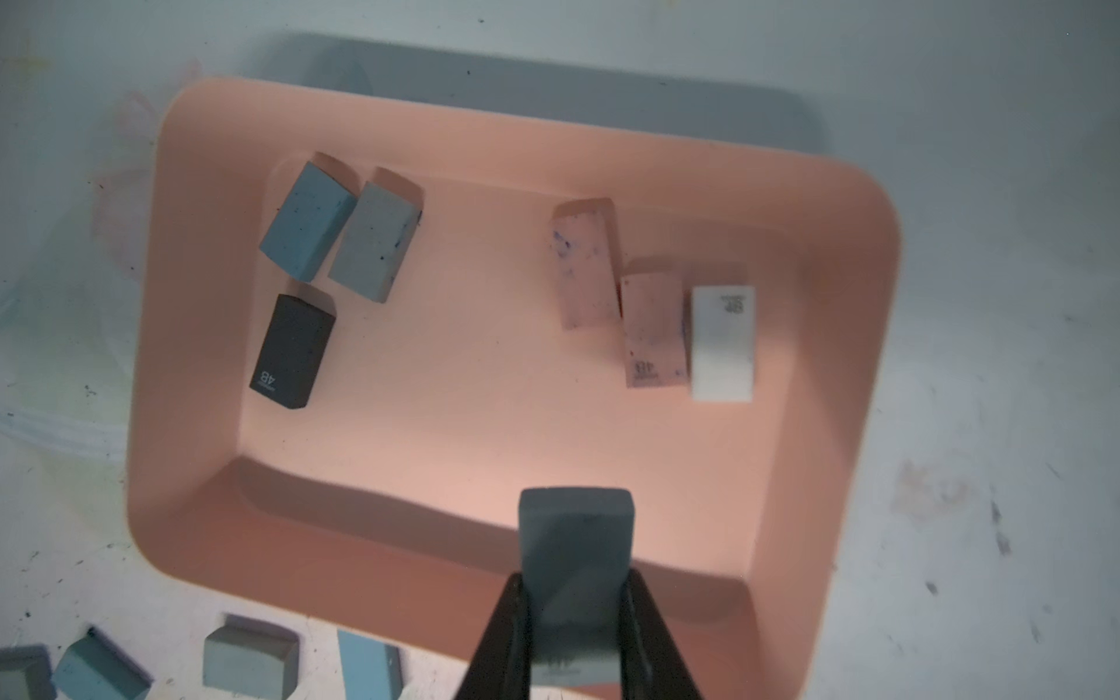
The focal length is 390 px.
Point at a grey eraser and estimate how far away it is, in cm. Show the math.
Location: (382, 222)
Edges: (354, 290), (395, 194)
Apparent size = √((395 − 354)² + (290 − 194)²) = 104 px
Actual size ≈ 4.5 cm
Distance from the camera = focal length × actual size / apparent size = 390 × 4.5 / 104 = 16.9 cm
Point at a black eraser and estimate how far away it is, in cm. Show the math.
Location: (301, 324)
Edges: (275, 401), (308, 303)
Apparent size = √((308 − 275)² + (401 − 303)²) = 103 px
Actual size ≈ 4.6 cm
Distance from the camera = focal length × actual size / apparent size = 390 × 4.6 / 103 = 17.4 cm
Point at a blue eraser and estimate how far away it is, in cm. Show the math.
Location: (317, 207)
Edges: (282, 268), (333, 179)
Apparent size = √((333 − 282)² + (268 − 179)²) = 103 px
Actual size ≈ 4.6 cm
Distance from the camera = focal length × actual size / apparent size = 390 × 4.6 / 103 = 17.4 cm
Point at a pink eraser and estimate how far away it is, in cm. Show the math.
Location: (651, 290)
Edges: (624, 331), (683, 328)
Apparent size = √((683 − 624)² + (331 − 328)²) = 59 px
Actual size ≈ 2.5 cm
Distance from the camera = focal length × actual size / apparent size = 390 × 2.5 / 59 = 16.5 cm
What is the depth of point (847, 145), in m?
0.164
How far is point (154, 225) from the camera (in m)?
0.157
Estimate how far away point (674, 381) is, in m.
0.166
